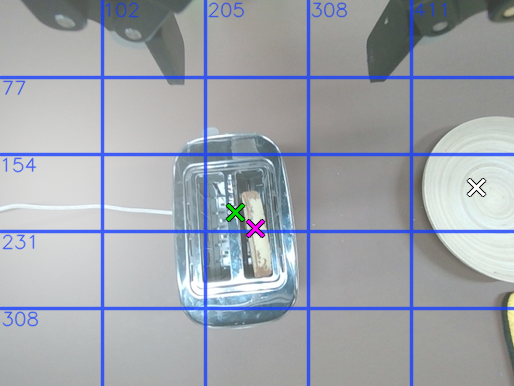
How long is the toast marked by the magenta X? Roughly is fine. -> Looks like 10cm.
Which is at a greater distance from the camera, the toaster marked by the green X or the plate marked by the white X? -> The plate, I'd say.
